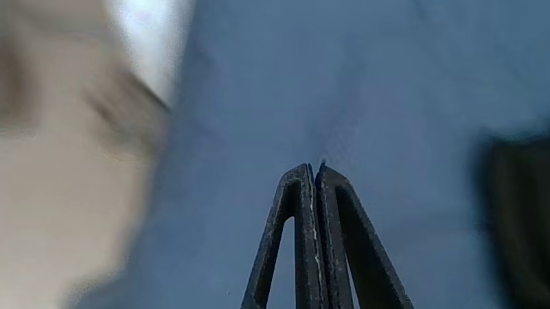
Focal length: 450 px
[INFO] camera depth of the spot at pixel (152, 59): 45.3 inches.
[INFO] the spot at pixel (511, 204) camera depth: 22.4 inches.
[INFO] the spot at pixel (327, 80) distance from lens: 26.6 inches.
[INFO] line length the spot at pixel (141, 32) to the spot at pixel (152, 59): 3.0 inches.
[INFO] camera-nearest of the spot at pixel (141, 32) and the spot at pixel (359, 95): The spot at pixel (359, 95).
[INFO] depth at the spot at pixel (496, 174): 23.4 inches.
